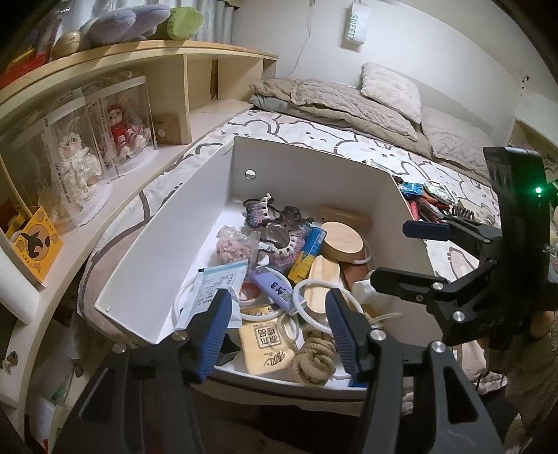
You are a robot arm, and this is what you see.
Q1. What's the range from the camera to the spot at pixel (269, 194)? A rough figure will do.
A1. Relative to the camera, the spot at pixel (269, 194) sits at a depth of 13 inches.

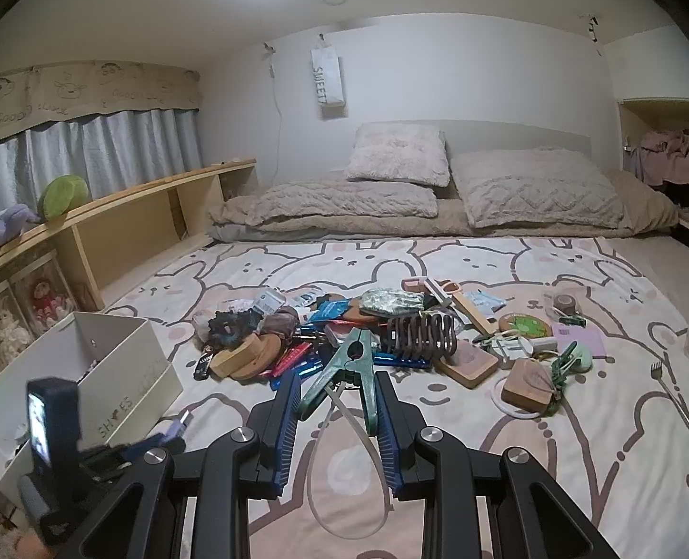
Q2. What's the range from the camera to the spot at pixel (318, 447)? A rough figure will do.
A2. Relative to the camera, the spot at pixel (318, 447) sits at a depth of 11 inches.

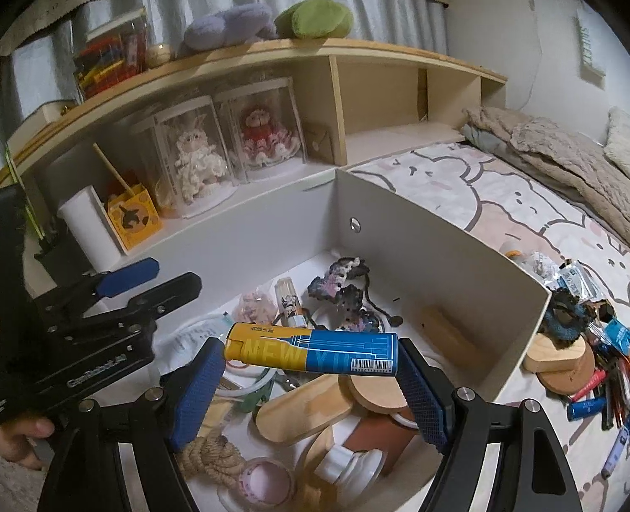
Q3. What's the range from the camera to the spot at pixel (178, 295)? A rough figure will do.
A3. Relative to the camera, the spot at pixel (178, 295) sits at a depth of 6 inches.

